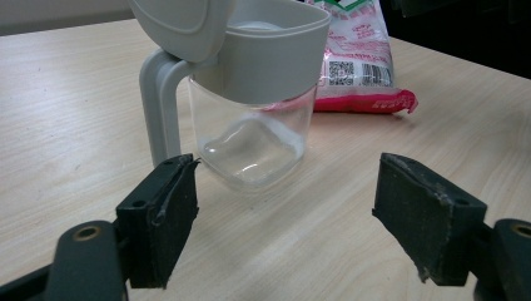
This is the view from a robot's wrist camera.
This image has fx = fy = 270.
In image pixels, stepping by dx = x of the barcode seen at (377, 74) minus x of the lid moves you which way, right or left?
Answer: right
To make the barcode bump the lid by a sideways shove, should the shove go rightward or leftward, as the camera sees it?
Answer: leftward
